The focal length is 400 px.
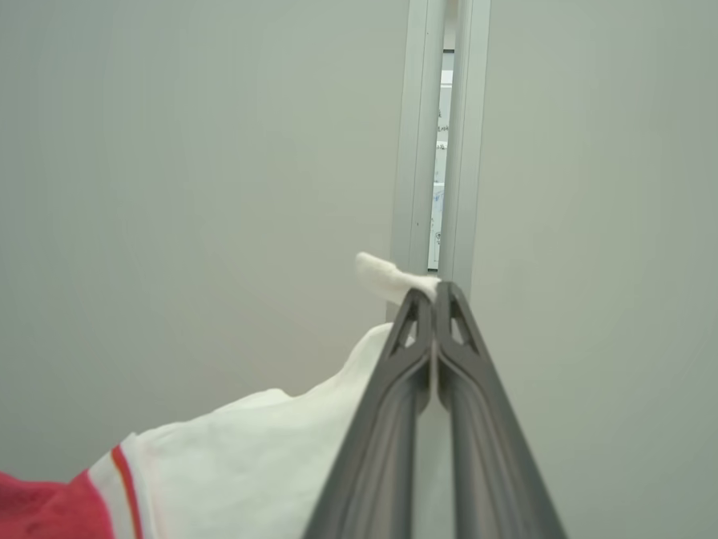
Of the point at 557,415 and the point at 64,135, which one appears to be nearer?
the point at 557,415

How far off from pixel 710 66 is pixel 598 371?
0.975 feet

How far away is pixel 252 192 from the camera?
40.3cm

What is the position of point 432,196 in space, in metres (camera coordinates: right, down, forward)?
(0.069, -0.068, 0.365)

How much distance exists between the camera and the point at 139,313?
43.1cm

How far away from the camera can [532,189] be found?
1.125ft

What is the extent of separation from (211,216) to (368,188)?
0.158 metres

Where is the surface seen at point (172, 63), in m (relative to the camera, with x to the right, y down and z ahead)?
(-0.182, -0.203, 0.413)

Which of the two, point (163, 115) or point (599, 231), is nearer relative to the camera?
point (599, 231)

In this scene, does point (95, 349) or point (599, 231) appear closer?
point (599, 231)

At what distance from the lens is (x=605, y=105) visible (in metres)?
0.325

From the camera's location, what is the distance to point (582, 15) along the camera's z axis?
0.327 m

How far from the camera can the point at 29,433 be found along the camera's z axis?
0.461m

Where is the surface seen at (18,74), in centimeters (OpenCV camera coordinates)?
(-35.2, -20.2, 44.5)

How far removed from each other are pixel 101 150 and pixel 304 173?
21.3 cm

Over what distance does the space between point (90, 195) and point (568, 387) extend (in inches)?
20.04

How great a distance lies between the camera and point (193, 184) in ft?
1.362

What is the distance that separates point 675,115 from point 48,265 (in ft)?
2.070

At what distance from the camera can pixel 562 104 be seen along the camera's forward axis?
1.095 ft

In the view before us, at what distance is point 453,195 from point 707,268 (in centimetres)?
24.0

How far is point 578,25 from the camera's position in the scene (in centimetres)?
32.9
